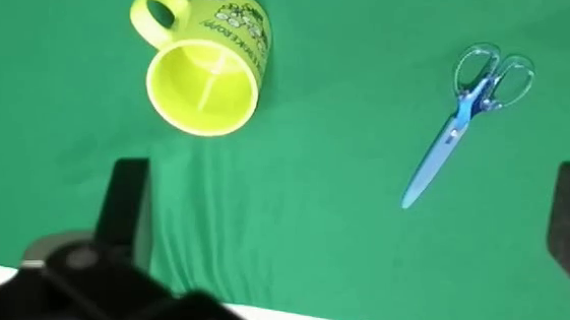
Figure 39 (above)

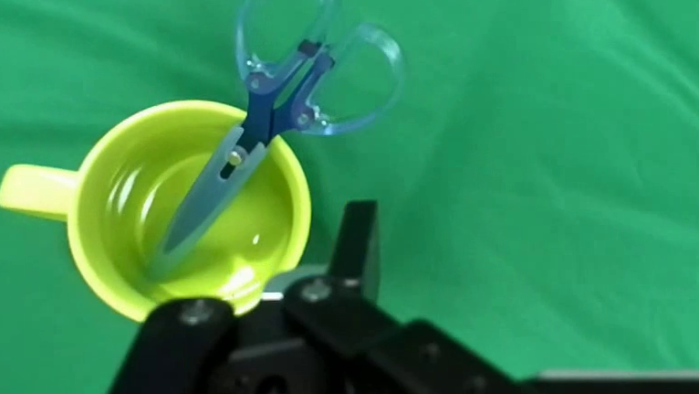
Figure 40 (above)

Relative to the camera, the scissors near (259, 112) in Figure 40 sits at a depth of 25.2 cm.
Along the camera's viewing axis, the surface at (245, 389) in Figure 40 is 11.7 cm out.
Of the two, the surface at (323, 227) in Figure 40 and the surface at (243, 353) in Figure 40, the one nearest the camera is the surface at (243, 353) in Figure 40.
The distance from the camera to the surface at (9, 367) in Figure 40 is 34.0 cm.
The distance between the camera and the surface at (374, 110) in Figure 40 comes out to 36.4 cm.
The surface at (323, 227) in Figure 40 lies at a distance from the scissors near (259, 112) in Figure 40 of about 11.8 cm.
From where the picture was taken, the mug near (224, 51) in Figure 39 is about 61.3 cm away.
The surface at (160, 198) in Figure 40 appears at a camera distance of 31.5 cm.
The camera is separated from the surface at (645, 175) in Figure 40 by 37.6 cm.
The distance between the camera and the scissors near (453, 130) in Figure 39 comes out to 67.0 cm.
